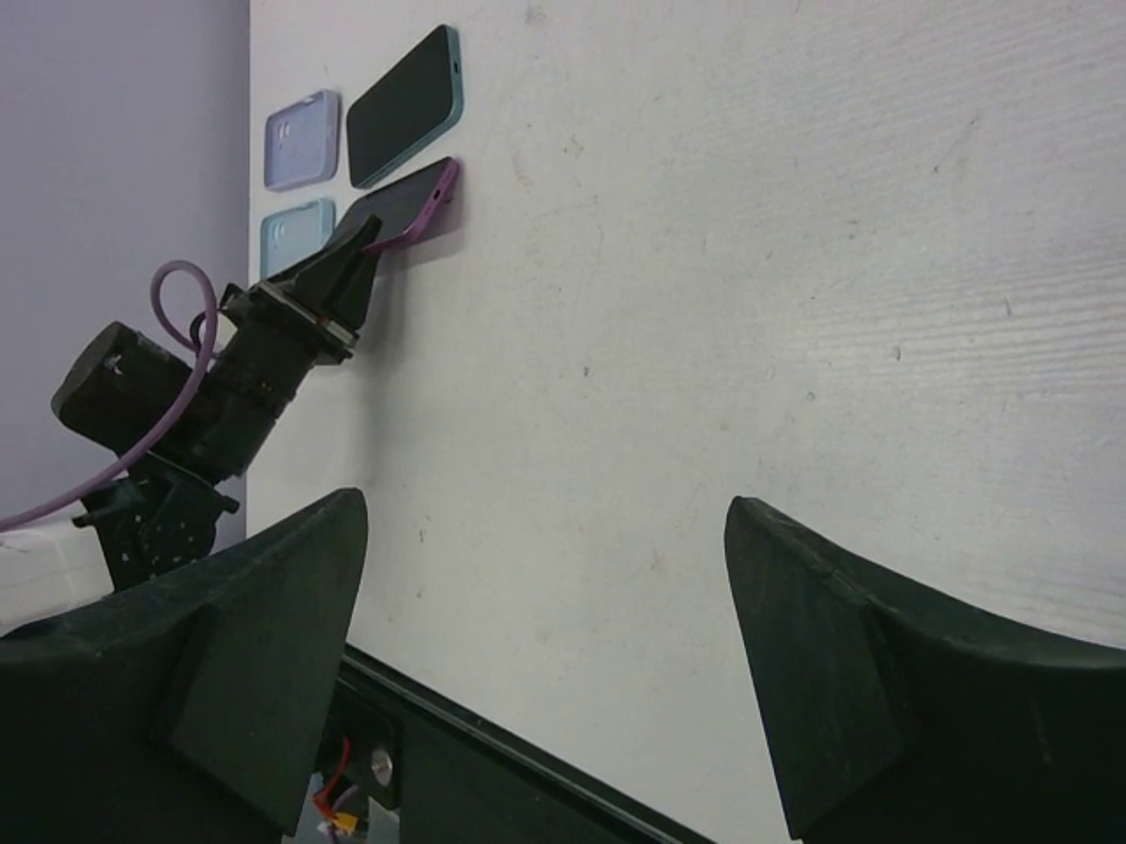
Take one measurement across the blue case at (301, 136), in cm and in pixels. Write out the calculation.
Physical size ~ 8.1 cm
Opposite edges: (301, 101), (301, 185)
Size in pixels = 185 - 101 = 84 px
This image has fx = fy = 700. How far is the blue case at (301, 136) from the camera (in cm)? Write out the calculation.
Distance = focal length * physical size / size in pixels = 700 * 8.1 / 84 = 67.5 cm
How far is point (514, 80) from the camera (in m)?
0.424
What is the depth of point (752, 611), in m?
0.128
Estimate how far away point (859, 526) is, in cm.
26.8
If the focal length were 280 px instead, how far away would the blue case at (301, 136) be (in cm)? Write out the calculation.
Distance = focal length * physical size / size in pixels = 280 * 8.1 / 84 = 27.0 cm
